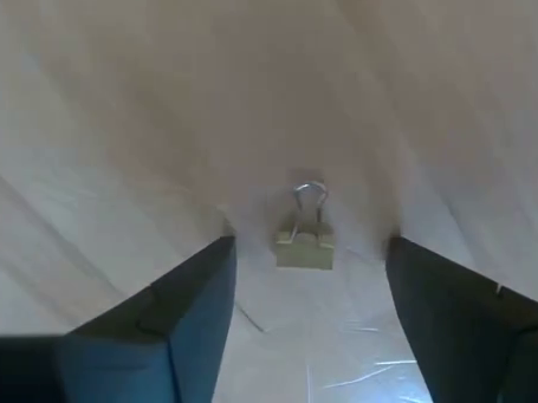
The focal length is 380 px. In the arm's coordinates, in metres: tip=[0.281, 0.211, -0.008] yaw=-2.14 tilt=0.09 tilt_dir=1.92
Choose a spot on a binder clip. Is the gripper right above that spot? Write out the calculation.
Binder clip: pixel (304, 246)
Going straight down, the gripper lands at: (322, 253)
Offset right in the picture ≈ -0.005 m
Offset up in the picture ≈ 0.005 m
Picture right, in the arm's axes = (cos(yaw), sin(yaw)) = (cos(-2.14), sin(-2.14)) = (-0.539, -0.842)
Picture up, in the arm's axes = (-sin(yaw), cos(yaw)) = (0.842, -0.539)
Move = offset right × picture right + offset up × picture up = -0.005 × (-0.539, -0.842) + 0.005 × (0.842, -0.539) = (0.007, 0.002) m
New position = tip + move = (0.281, 0.211) + (0.007, 0.002) = (0.288, 0.213) m
Length of the move = √(0.007² + 0.002²) = 0.007 m
Lined up (within 0.02 m)? 0.007 < 0.02, so yes
